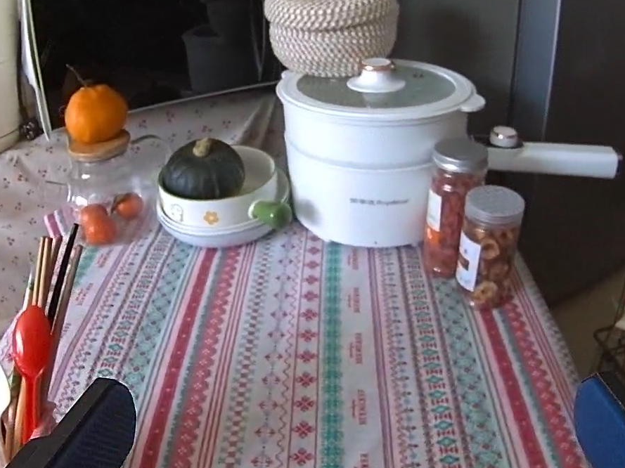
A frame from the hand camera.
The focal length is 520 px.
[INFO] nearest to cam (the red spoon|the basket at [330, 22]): the red spoon
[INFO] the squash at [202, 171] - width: 104 millimeters
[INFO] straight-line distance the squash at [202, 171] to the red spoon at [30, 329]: 362 millimeters
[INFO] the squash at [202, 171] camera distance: 601 millimeters
